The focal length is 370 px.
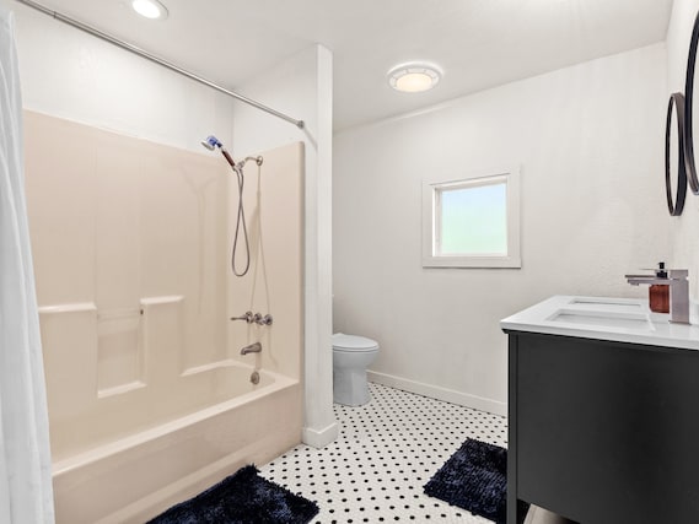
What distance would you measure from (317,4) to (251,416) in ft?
6.93

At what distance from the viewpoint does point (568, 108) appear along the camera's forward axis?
93.2 inches

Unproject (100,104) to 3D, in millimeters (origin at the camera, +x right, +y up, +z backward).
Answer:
(-1423, 899, -2142)

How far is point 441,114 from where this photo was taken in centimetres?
290

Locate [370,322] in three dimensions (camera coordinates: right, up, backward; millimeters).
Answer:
(188, -535, -3311)

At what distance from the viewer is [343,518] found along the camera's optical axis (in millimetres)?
1553

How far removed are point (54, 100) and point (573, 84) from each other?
3002 mm

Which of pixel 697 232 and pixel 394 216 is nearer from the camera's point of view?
pixel 697 232

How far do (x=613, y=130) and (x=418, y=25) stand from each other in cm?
132

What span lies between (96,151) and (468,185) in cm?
244

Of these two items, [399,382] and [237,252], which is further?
[399,382]

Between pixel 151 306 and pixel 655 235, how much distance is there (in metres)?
3.01

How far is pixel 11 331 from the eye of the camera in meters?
1.08

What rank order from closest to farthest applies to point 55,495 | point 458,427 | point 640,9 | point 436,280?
point 55,495 → point 640,9 → point 458,427 → point 436,280

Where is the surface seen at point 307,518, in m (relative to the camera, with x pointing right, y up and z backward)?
(-0.17, -1.06, -1.54)

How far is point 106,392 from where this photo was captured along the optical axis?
2.11m

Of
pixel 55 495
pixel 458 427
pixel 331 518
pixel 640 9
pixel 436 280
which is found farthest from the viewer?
pixel 436 280

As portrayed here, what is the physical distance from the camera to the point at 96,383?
2076 millimetres

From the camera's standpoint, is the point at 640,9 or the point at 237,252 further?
the point at 237,252

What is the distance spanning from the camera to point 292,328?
224 cm

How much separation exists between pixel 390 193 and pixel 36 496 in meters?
2.75

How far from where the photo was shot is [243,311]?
8.49 ft

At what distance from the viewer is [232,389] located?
2537 millimetres
